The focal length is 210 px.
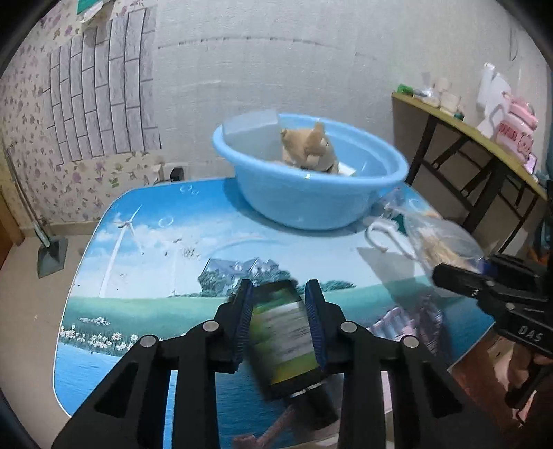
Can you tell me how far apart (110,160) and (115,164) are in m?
0.033

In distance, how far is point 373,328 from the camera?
0.164 metres

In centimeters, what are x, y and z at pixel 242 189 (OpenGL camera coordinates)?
(-4.2, 5.1, -25.1)

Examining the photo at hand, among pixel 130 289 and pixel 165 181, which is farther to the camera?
pixel 165 181

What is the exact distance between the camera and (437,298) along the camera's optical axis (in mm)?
188

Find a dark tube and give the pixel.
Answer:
(285, 337)

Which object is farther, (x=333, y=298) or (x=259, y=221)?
(x=259, y=221)

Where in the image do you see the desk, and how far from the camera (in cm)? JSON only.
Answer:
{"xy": [145, 263], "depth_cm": 19.7}

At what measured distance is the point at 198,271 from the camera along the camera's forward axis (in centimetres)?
19.8

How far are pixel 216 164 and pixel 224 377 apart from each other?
77.5 centimetres

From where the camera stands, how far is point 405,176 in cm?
19.2

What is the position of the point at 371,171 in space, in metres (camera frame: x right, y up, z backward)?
(0.143, 0.091, -0.294)

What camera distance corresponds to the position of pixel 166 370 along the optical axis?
0.062 meters

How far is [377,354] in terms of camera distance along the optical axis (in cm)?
6.1

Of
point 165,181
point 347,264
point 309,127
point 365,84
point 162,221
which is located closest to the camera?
point 347,264

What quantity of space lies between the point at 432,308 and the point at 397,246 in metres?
0.098

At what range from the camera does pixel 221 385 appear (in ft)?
0.401

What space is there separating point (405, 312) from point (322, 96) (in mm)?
726

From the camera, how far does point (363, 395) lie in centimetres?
4.5
